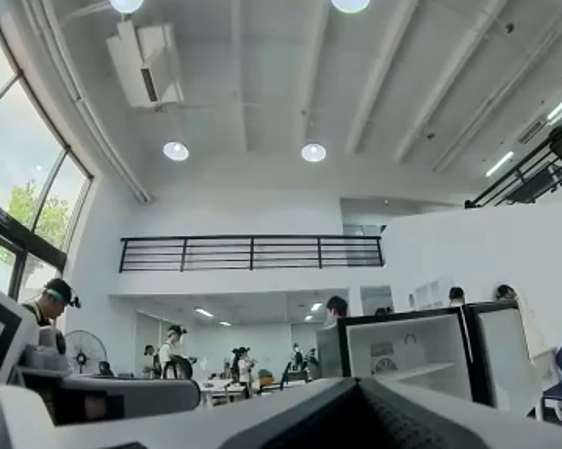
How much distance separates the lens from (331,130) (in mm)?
5524

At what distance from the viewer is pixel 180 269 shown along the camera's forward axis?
4.87 metres

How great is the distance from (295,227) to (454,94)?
458.1 cm

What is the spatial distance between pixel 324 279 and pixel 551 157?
4678 mm

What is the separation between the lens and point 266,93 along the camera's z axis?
4.80 m

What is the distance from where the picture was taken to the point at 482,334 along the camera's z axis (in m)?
0.46

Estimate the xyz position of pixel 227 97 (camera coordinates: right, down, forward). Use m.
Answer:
(-1.168, -2.551, 4.823)

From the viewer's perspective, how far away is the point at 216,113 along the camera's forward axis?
201.84 inches

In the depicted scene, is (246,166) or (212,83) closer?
(212,83)

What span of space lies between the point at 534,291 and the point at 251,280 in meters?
4.50

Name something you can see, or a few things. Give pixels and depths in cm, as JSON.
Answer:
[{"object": "fridge", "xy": [423, 346], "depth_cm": 66.7}]

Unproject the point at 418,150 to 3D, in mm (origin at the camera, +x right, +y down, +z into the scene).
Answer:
(3439, -2068, 5430)

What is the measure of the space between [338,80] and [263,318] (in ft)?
18.02

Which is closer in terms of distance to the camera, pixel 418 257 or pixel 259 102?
pixel 418 257

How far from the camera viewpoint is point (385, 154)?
5.83m

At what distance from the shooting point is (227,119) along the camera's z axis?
5.26m

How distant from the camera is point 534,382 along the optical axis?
0.41 m

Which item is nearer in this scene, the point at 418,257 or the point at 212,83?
the point at 418,257
